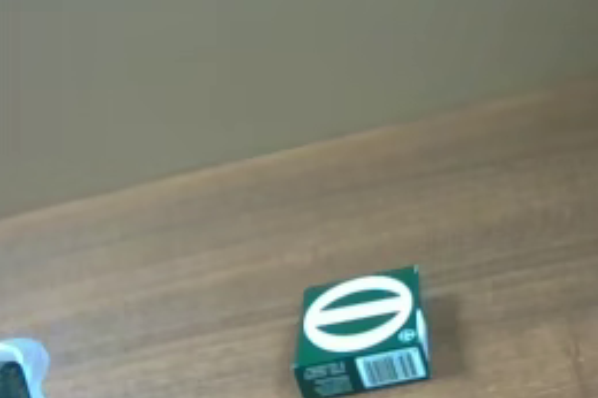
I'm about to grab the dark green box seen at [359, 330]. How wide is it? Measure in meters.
0.065 m
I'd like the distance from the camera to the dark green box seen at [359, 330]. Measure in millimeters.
373 mm
